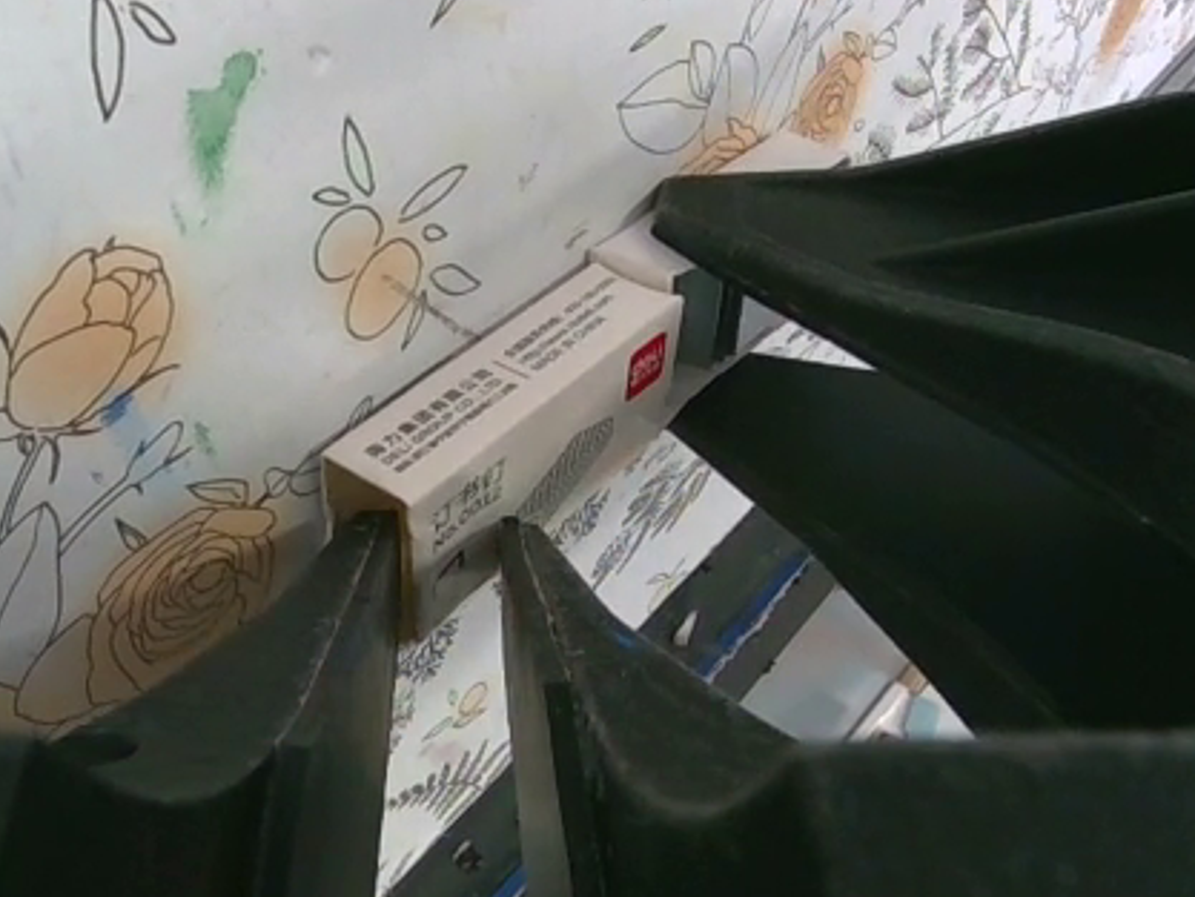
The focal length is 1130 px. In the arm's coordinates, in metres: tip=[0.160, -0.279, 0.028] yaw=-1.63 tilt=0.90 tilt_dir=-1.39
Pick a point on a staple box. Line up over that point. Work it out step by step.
Staple box: at (534, 411)
Where the gripper would land: (448, 541)
Offset right in the picture ≈ 0.011 m
Offset up in the picture ≈ 0.018 m
Picture right, in the arm's axes = (cos(yaw), sin(yaw)) = (cos(-1.63), sin(-1.63)) = (-0.059, -0.998)
Picture up, in the arm's axes = (-sin(yaw), cos(yaw)) = (0.998, -0.059)
Move = offset right × picture right + offset up × picture up = 0.011 × (-0.059, -0.998) + 0.018 × (0.998, -0.059) = (0.017, -0.012) m
New position = tip + move = (0.160, -0.279) + (0.017, -0.012) = (0.177, -0.291) m
Length of the move = √(0.017² + (-0.012)²) = 0.021 m
Lined up already (within 0.02 m)? 0.021 ≥ 0.02, so no
